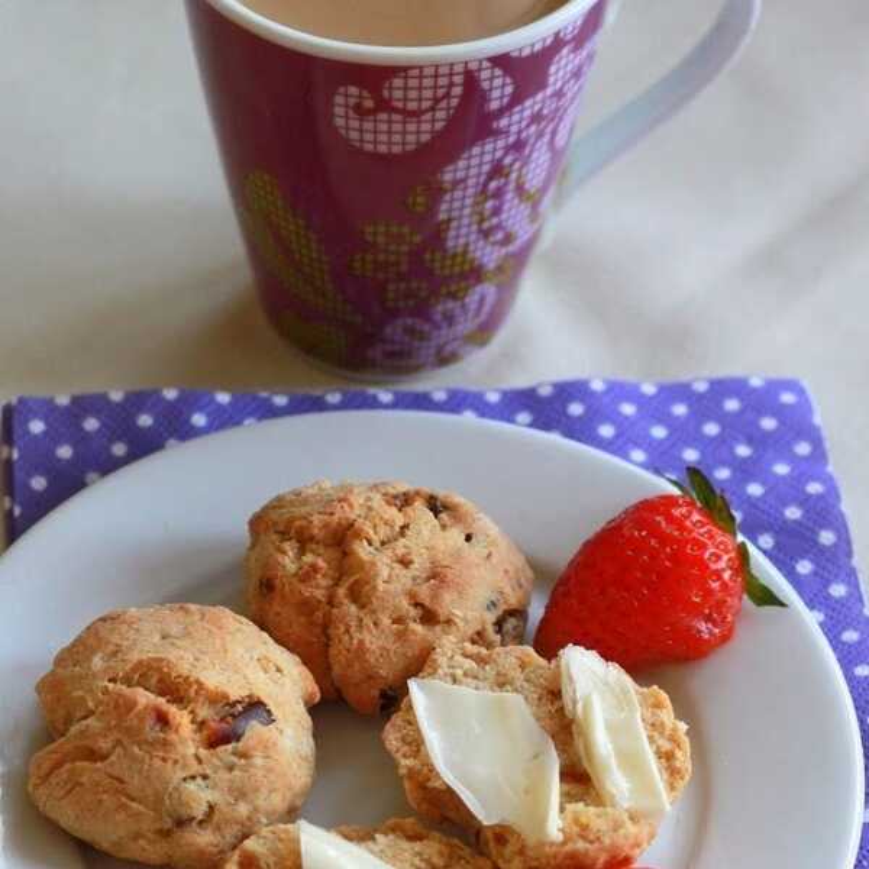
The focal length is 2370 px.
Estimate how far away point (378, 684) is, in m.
0.431
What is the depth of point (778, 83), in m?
0.605
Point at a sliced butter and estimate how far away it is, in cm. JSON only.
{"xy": [611, 733], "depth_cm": 41.6}
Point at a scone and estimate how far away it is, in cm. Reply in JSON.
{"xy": [578, 791], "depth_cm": 41.2}
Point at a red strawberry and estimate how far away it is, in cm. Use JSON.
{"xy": [656, 584], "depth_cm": 44.1}
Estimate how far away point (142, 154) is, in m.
0.576
